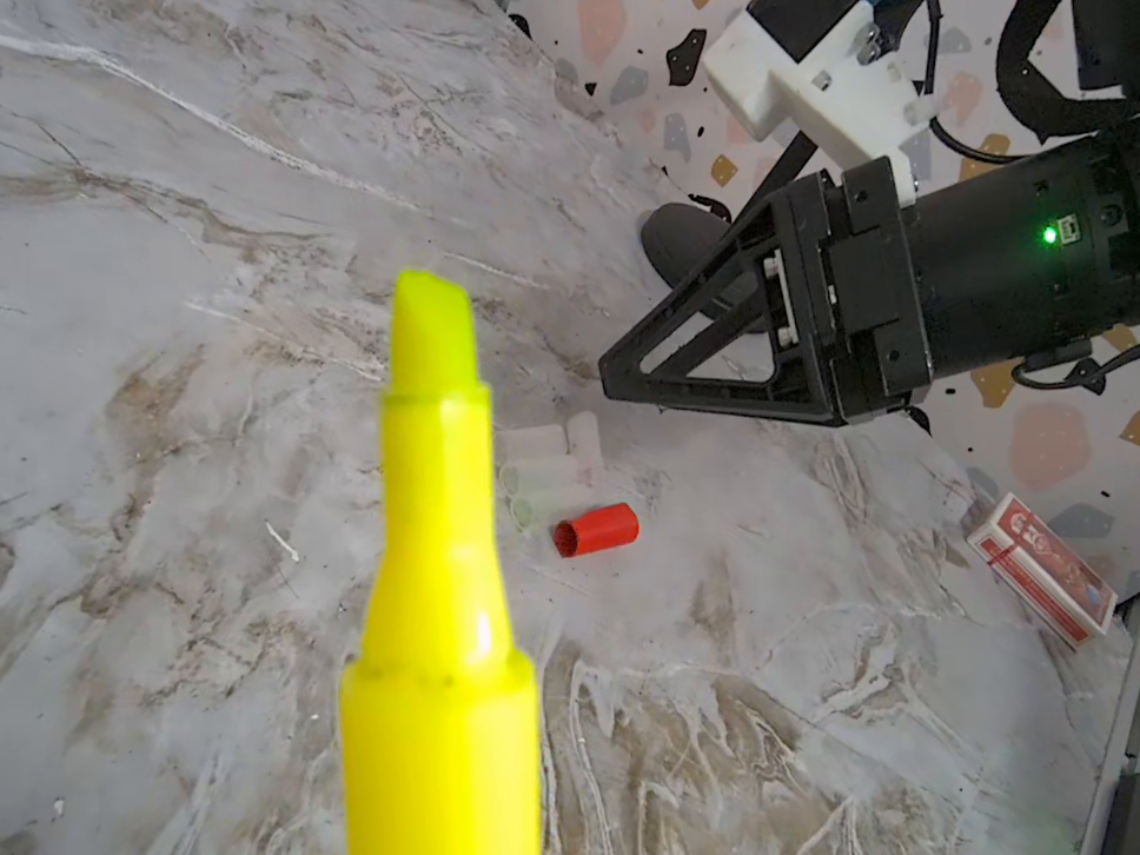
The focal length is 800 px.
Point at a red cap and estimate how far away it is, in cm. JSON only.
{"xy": [594, 532], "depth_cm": 34.6}
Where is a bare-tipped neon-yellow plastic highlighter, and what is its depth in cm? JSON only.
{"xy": [437, 695], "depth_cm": 5.4}
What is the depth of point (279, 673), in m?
0.26
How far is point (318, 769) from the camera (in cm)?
24.8
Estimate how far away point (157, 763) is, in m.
0.23
